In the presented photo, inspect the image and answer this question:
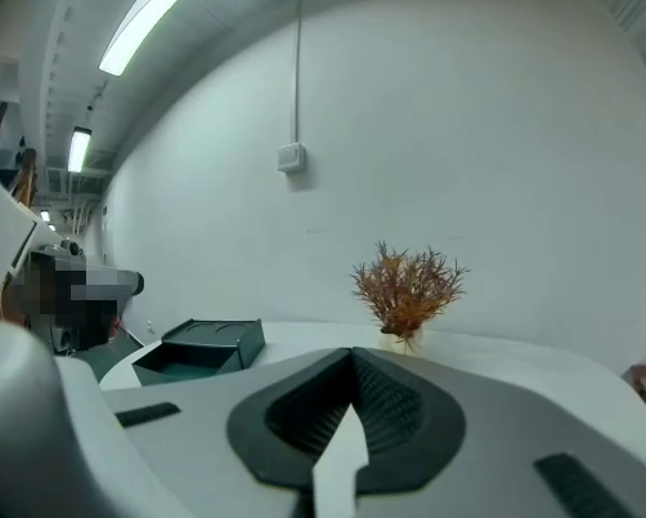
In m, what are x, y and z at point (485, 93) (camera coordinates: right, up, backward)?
(0.498, 0.528, -0.366)

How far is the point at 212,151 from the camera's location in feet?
2.815

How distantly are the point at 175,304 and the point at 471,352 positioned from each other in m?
1.546

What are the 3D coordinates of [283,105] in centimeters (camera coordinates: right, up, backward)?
(-17.6, 62.2, -66.7)

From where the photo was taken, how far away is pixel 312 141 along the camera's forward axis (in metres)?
0.629

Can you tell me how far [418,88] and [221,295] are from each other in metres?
1.163

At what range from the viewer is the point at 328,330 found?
0.610 m

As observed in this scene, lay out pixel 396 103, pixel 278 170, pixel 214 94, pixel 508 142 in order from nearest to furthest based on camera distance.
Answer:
pixel 508 142 → pixel 396 103 → pixel 278 170 → pixel 214 94

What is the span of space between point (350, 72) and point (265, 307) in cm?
96.8

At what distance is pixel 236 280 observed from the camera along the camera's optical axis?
843 millimetres

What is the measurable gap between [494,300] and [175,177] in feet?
5.483

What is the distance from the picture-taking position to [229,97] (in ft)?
2.622

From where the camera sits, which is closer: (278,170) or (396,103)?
(396,103)

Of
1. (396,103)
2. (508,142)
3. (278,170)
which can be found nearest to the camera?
(508,142)

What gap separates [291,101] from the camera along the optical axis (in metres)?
0.650

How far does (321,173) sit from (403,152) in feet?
0.909

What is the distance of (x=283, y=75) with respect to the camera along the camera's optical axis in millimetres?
657

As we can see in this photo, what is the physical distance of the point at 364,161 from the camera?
1.844 ft

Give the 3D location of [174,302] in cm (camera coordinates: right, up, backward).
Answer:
(-99.6, -29.0, -115.0)

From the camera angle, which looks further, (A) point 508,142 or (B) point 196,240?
(B) point 196,240

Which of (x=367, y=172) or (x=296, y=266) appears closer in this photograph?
(x=367, y=172)

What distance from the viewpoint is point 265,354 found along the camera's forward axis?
19.48 inches

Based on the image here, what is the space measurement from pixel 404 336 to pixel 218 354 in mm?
423
